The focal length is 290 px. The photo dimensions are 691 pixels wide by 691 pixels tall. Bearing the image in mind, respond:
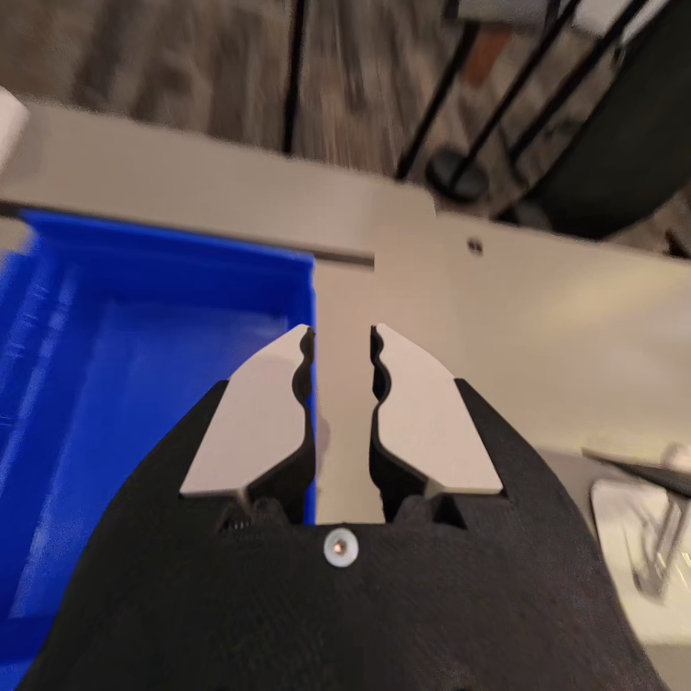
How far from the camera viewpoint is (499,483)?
0.212ft

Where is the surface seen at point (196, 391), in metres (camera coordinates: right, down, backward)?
(-0.150, 0.046, -0.292)

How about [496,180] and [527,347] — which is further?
[496,180]

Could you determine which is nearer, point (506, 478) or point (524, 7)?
point (506, 478)

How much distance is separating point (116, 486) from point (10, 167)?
0.37m

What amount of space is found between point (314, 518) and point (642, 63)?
103.0 cm

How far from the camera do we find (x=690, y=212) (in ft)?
8.09

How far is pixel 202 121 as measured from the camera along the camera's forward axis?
4.469 feet

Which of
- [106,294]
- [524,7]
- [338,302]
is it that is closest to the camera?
[106,294]

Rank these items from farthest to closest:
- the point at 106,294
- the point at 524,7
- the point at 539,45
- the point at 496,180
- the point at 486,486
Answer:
the point at 496,180, the point at 539,45, the point at 524,7, the point at 106,294, the point at 486,486

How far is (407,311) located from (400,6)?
3.35m

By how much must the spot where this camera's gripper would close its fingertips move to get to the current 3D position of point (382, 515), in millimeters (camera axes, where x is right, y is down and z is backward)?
(39, 182, -154)

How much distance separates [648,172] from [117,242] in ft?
3.99

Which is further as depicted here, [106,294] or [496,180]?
[496,180]

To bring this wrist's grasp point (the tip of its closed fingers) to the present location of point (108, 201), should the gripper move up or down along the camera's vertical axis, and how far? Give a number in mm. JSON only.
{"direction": "up", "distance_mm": 161}

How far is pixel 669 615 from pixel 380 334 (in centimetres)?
59.2

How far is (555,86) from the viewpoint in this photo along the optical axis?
2.62 metres

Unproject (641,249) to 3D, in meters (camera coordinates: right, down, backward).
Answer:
(2.050, -0.665, -2.010)

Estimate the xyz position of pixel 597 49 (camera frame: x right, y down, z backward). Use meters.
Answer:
(1.253, -1.472, -1.441)

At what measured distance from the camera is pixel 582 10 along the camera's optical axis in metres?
3.19

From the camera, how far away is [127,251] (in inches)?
9.67

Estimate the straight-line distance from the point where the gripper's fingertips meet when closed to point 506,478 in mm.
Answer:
95

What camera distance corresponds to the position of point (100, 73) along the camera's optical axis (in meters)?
1.30

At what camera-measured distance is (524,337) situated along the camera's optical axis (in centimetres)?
48.6

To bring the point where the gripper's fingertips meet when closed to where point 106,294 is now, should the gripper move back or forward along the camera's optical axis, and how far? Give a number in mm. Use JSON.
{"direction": "forward", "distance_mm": 144}

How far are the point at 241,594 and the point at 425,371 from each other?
7.5 cm

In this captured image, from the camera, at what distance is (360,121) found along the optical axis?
1.68 metres
